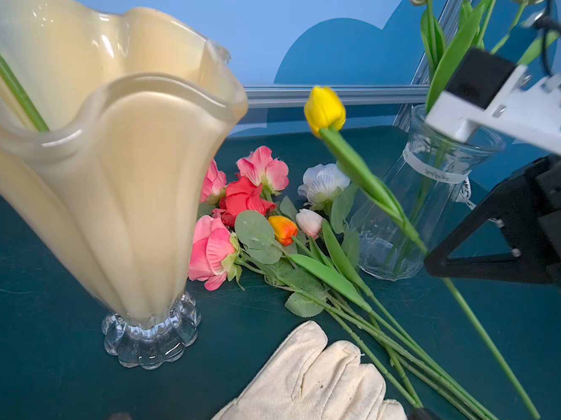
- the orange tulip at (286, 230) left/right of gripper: right
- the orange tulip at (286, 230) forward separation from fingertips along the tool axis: 25.8 centimetres
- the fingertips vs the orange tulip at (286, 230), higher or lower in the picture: lower
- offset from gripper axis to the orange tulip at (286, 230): right by 1.8 centimetres, down by 4.7 centimetres
